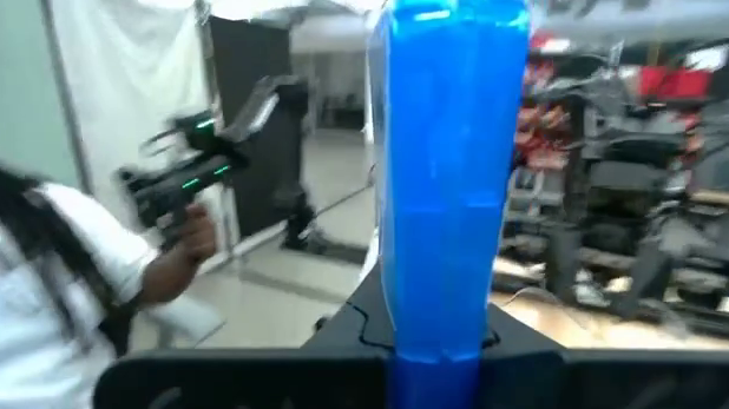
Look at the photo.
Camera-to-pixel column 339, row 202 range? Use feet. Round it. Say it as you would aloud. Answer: twelve feet
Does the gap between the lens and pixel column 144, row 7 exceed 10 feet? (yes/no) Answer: no
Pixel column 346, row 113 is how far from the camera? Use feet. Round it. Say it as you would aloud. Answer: fourteen feet
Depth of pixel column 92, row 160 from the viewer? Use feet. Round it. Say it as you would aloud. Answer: six feet
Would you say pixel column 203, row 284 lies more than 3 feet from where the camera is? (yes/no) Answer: yes
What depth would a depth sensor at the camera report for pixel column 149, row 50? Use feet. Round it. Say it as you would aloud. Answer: six feet
